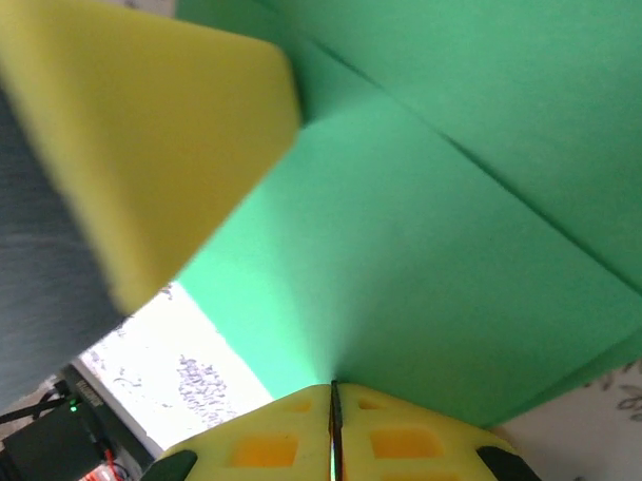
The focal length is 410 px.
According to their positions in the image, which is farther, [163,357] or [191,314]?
[163,357]

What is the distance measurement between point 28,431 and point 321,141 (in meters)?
0.389

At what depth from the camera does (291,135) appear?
0.067m

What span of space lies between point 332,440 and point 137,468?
0.299 meters

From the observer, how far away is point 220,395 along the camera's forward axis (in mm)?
150

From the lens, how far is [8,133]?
36 millimetres

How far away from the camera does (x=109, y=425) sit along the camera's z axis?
0.327 meters

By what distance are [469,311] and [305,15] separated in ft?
0.170

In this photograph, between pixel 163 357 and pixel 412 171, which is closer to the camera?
pixel 412 171

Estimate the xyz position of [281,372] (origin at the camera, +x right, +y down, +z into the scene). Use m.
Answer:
(-0.010, 0.036, 0.111)

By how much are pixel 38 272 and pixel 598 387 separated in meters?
0.068

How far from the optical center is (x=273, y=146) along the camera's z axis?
63 mm

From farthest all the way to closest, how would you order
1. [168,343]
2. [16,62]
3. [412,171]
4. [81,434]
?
[81,434] > [168,343] > [412,171] > [16,62]

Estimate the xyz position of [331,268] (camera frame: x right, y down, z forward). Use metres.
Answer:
(0.002, 0.005, 0.081)

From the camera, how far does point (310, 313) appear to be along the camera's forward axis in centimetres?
9.1

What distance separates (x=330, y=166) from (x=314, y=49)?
0.018m

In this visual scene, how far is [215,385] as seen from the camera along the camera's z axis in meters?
0.150

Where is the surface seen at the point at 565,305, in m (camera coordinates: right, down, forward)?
(0.032, 0.008, 0.052)

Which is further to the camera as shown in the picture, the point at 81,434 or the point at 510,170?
the point at 81,434

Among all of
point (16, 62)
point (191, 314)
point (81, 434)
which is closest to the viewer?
point (16, 62)

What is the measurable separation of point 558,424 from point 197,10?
0.094 meters

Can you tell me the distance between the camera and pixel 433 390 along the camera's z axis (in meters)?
0.074

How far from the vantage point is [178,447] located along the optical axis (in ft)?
0.212
